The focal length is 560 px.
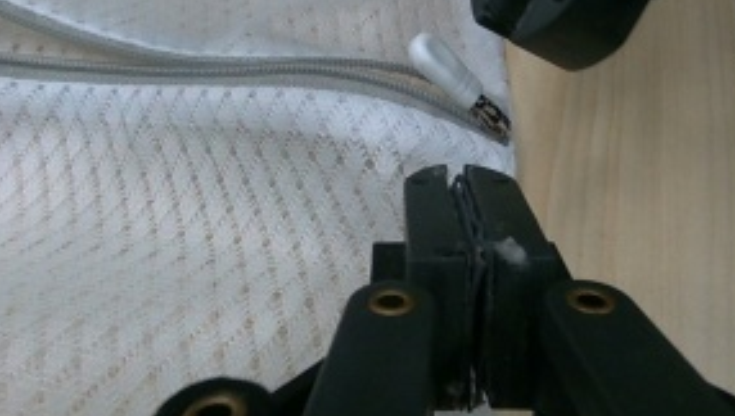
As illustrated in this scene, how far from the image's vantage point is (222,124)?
14.3 cm

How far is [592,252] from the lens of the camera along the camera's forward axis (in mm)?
127

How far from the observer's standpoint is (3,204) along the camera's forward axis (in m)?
0.14

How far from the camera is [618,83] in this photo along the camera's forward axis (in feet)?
0.50

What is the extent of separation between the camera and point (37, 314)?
0.398 ft

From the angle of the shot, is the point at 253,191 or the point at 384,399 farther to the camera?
the point at 253,191

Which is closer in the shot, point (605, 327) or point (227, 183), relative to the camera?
point (605, 327)

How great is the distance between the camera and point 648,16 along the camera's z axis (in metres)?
0.17

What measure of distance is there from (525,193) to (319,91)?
2.32 inches

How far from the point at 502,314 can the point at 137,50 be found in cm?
12.8

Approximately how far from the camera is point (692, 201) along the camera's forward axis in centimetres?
13.4

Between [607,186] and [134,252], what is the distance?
113mm

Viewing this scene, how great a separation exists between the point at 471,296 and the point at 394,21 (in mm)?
112

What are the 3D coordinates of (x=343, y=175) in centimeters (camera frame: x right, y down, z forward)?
(-0.5, -0.8, 13.1)

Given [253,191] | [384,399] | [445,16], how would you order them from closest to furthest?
[384,399]
[253,191]
[445,16]

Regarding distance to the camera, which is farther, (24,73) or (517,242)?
(24,73)

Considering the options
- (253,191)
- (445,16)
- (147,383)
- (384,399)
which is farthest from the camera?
(445,16)

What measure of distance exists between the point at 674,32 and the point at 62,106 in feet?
0.58

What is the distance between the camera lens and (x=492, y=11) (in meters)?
0.10

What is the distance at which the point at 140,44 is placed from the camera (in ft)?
0.51

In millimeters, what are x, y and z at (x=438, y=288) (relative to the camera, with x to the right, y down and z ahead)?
(9, 10, 71)

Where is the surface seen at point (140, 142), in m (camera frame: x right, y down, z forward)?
(-0.056, -0.016, 0.142)
